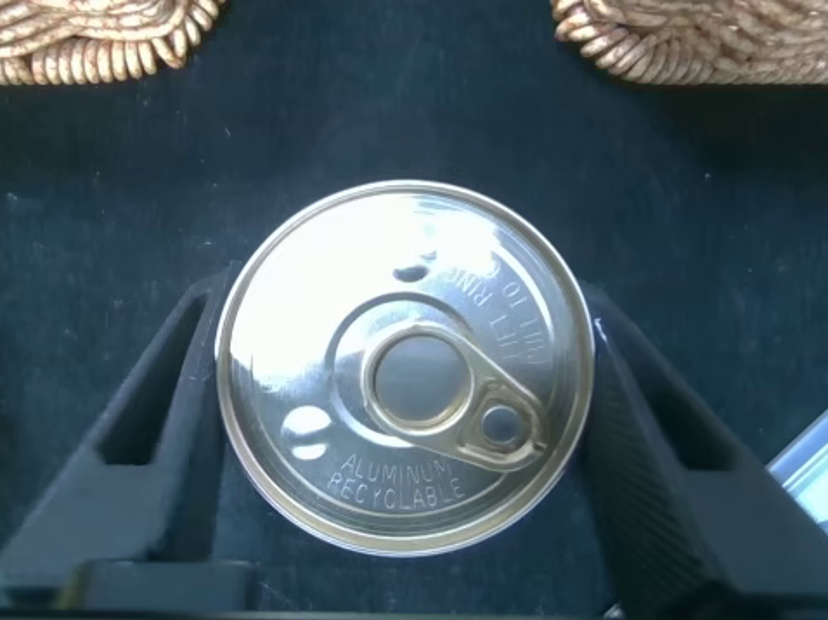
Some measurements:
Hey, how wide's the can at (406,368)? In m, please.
0.069 metres.
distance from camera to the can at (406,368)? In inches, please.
4.0 inches.
